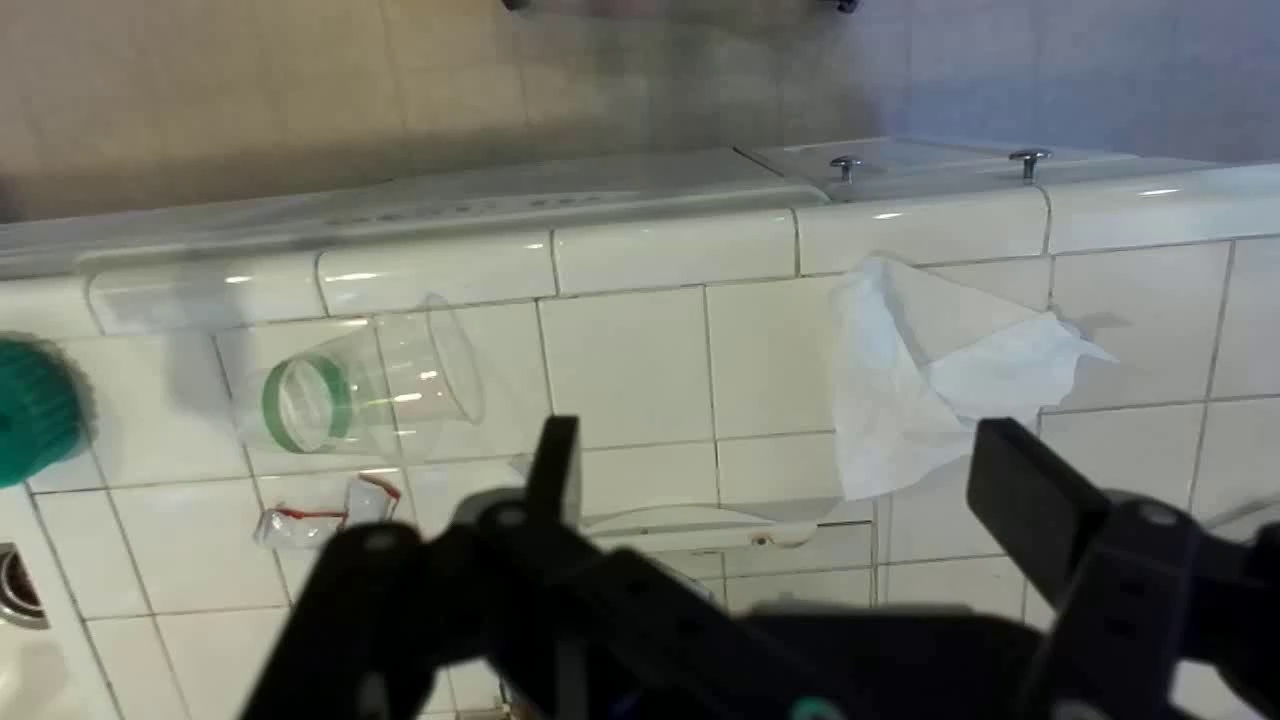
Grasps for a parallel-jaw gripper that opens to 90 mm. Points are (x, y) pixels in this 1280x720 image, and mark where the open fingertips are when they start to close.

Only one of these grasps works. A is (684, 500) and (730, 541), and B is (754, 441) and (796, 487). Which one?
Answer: A

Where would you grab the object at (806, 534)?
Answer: [[729, 479], [729, 556]]

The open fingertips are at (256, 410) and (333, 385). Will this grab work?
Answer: Yes

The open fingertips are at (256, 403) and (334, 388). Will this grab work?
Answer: Yes

